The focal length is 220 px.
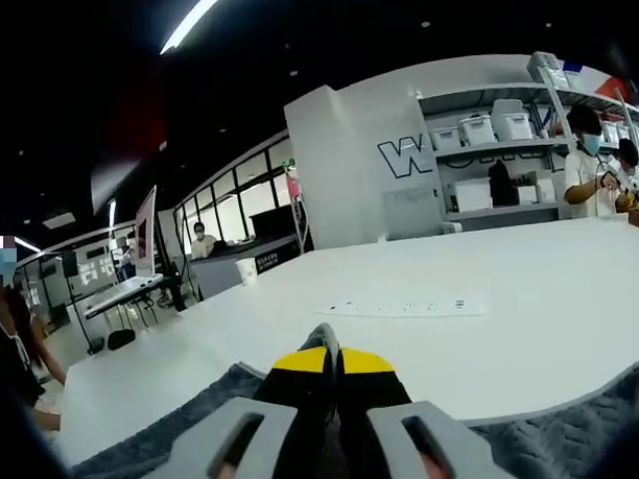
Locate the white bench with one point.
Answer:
[524, 320]

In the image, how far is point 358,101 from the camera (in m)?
2.368

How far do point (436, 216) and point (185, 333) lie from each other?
1800 mm

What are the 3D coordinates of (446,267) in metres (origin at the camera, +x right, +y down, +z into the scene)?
(0.292, 0.063, 0.444)

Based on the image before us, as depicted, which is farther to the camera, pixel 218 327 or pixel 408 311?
pixel 218 327

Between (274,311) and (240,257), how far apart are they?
182.5 centimetres

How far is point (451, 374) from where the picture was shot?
0.521ft

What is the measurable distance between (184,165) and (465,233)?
4.569m

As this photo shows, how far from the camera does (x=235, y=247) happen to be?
2543 mm

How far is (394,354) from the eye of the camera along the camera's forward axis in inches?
8.85

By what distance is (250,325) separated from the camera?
0.398 metres

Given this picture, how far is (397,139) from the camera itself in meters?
2.278

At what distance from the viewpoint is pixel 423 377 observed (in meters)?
0.171

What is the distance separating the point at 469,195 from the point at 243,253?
7.467 ft

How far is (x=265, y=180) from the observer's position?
3.966m

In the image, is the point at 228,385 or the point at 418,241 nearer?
the point at 228,385

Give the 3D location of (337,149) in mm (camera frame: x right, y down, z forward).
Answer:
(209, -1066, 2446)

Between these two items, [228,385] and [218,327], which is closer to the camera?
[228,385]
